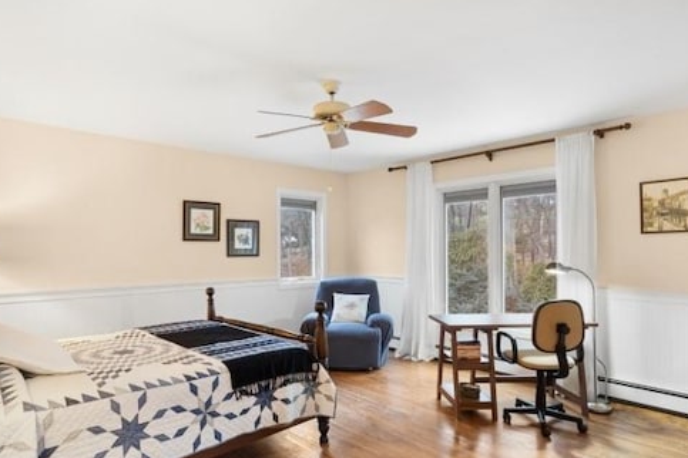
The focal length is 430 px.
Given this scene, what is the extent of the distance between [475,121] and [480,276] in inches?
75.1

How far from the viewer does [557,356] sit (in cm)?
317

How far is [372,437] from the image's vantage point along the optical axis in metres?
3.05

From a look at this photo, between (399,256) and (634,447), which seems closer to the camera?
(634,447)

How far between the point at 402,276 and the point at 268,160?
230cm

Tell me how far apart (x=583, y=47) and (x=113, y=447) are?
3302mm

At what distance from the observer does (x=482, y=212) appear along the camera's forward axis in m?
5.07

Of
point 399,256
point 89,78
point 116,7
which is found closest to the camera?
point 116,7

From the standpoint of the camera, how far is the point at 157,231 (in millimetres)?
4414

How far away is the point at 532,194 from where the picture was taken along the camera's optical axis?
4686 millimetres

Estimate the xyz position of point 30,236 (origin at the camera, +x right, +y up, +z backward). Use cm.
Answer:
(-275, -7, -361)

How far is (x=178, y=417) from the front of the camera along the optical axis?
7.27 feet

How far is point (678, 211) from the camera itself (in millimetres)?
3663

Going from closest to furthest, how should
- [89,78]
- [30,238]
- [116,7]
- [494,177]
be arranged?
[116,7] → [89,78] → [30,238] → [494,177]

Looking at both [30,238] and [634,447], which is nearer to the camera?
[634,447]

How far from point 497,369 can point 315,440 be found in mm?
2487

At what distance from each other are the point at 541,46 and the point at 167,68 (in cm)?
225

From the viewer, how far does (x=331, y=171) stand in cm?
617

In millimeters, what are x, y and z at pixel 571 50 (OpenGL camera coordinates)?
(1312, 1030, -2613)

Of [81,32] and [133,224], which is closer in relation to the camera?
[81,32]

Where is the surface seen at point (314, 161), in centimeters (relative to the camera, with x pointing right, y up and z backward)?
(-40, 86, -553)

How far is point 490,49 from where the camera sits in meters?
2.57

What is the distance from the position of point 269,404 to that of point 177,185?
2.86 metres
